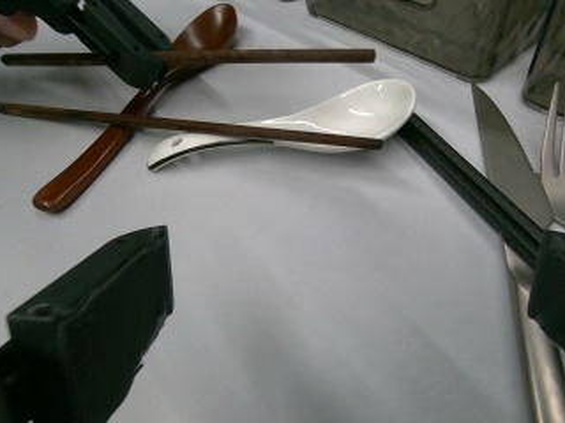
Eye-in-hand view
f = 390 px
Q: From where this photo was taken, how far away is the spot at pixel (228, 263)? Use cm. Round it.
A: 16 centimetres
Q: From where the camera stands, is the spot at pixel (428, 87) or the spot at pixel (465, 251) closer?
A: the spot at pixel (465, 251)
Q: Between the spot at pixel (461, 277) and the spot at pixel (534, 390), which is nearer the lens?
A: the spot at pixel (534, 390)
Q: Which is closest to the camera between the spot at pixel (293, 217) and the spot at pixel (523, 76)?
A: the spot at pixel (293, 217)
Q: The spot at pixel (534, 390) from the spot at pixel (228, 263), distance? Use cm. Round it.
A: 11 centimetres
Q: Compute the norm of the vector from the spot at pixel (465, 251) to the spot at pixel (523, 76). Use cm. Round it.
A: 12 centimetres
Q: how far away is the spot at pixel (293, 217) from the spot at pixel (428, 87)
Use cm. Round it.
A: 11 centimetres
